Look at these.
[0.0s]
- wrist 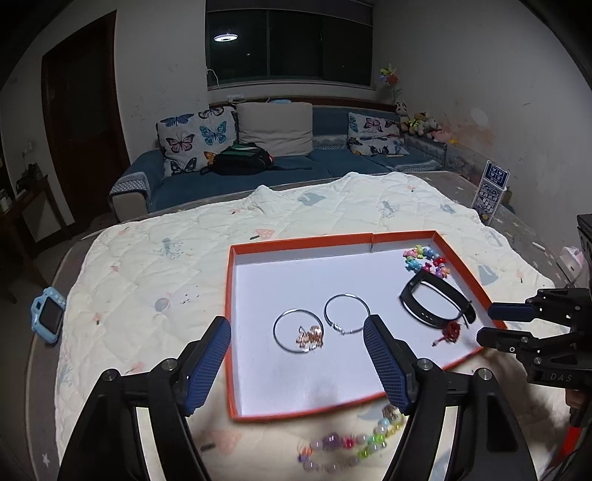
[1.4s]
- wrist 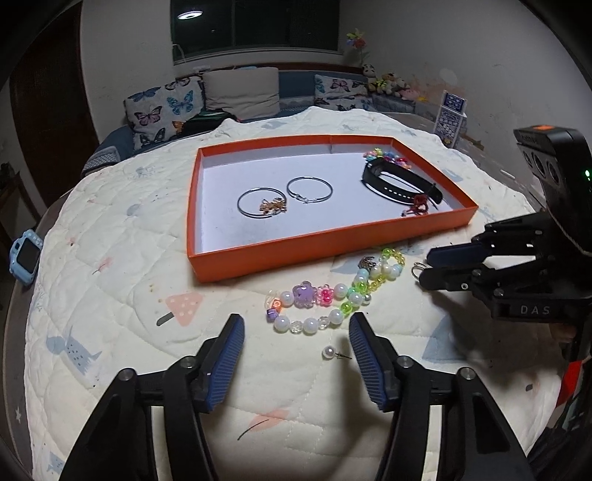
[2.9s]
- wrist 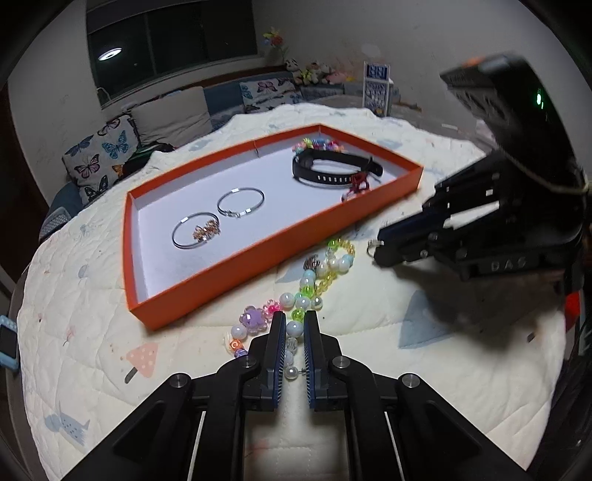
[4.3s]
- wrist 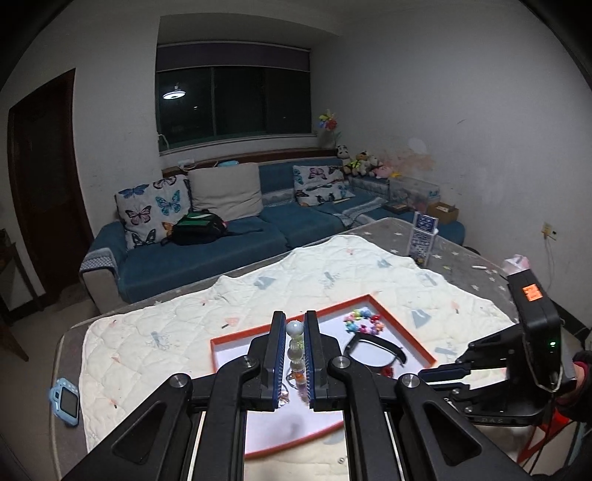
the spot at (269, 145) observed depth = 254.3 cm
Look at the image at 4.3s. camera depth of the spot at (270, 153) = 224.0 cm
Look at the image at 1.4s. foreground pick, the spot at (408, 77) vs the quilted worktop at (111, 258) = the quilted worktop at (111, 258)
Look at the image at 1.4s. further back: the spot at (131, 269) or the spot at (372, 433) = the spot at (131, 269)
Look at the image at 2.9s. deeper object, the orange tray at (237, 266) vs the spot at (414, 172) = the spot at (414, 172)
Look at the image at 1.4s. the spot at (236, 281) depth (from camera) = 15.9 cm
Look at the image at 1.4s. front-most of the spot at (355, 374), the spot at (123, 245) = the spot at (355, 374)
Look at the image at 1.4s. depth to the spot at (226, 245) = 18.1 cm
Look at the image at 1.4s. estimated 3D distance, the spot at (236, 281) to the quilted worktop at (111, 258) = 14.2 cm
